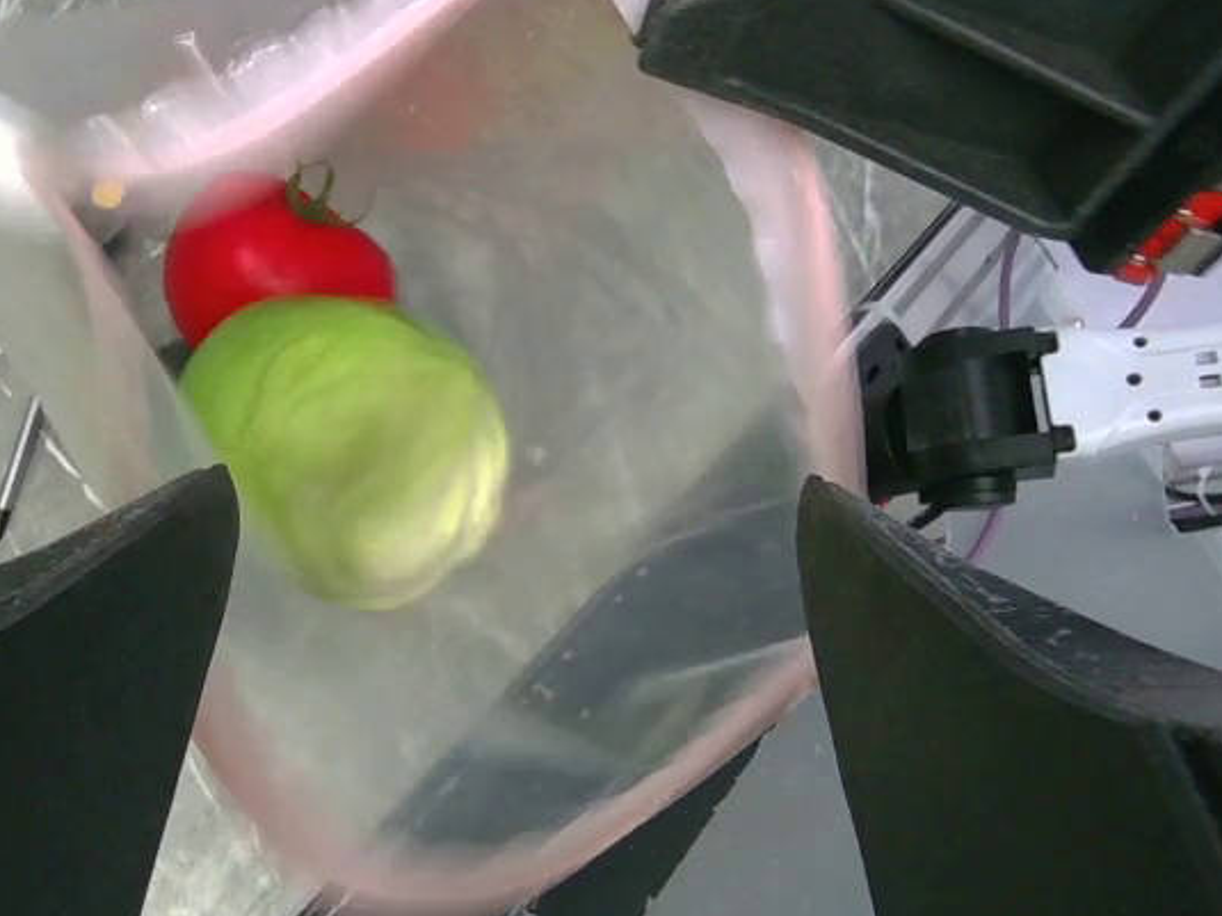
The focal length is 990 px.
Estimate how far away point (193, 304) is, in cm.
32.2
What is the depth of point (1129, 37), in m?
0.15
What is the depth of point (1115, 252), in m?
0.16
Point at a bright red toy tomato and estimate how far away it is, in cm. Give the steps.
Position in the image: (259, 243)
Edges: (166, 271), (358, 227)
Apparent size = sqrt((358 - 166)^2 + (271 - 227)^2) = 197 px
Actual size ≈ 6.4 cm
Distance from the camera = focal length * actual size / apparent size = 990 * 6.4 / 197 = 32.2 cm
